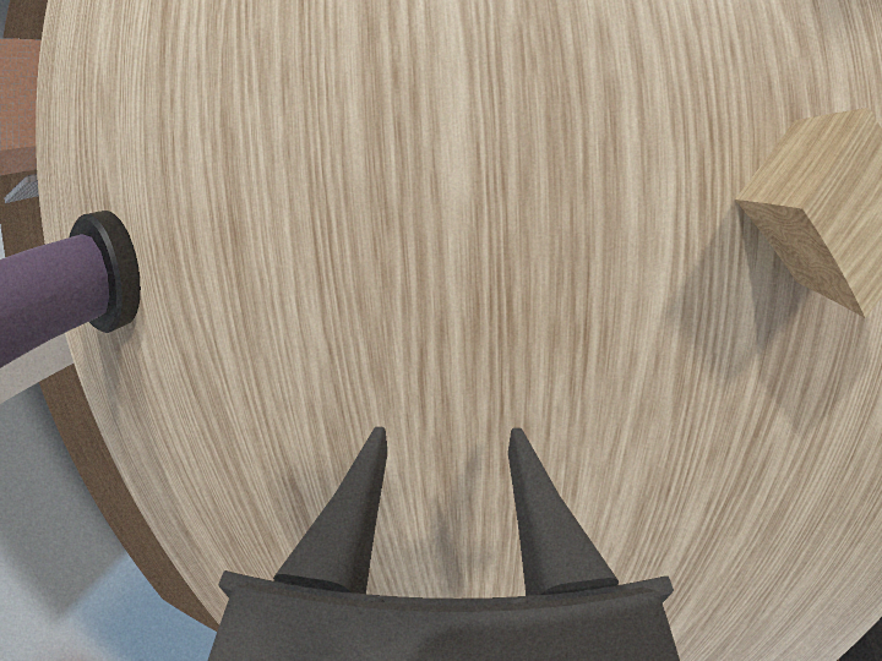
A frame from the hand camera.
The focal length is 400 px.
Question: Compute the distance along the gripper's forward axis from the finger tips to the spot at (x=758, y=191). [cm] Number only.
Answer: 0.7

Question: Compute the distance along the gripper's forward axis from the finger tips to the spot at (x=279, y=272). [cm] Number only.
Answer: 6.2

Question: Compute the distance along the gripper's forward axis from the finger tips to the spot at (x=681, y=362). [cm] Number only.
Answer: 1.6

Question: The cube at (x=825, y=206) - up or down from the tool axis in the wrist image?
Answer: up

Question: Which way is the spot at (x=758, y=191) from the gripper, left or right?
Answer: right

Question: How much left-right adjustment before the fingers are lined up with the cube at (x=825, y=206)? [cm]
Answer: right: 11.4

